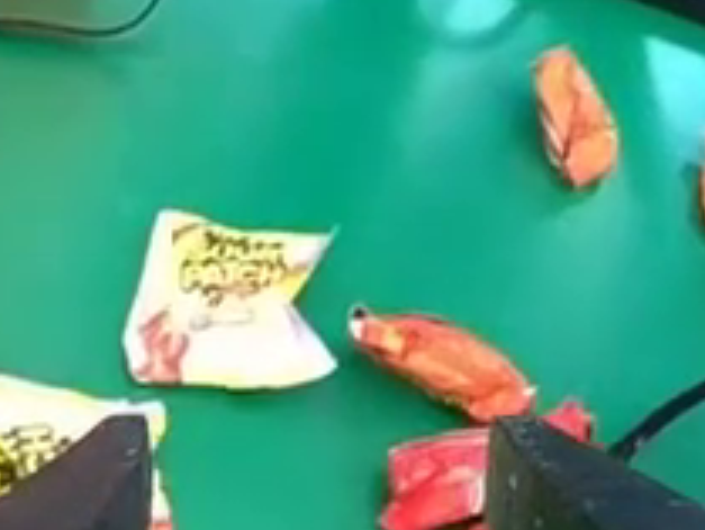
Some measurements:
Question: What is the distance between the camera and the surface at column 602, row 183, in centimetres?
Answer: approximately 53.2 centimetres

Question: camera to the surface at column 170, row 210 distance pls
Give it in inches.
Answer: approximately 17.2 inches

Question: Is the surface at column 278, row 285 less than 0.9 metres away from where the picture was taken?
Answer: yes

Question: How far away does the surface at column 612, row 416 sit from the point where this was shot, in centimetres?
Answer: approximately 43.6 centimetres

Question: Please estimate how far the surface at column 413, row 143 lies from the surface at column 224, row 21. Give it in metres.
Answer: approximately 0.112 metres

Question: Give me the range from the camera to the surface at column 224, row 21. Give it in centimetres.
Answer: approximately 53.3 centimetres

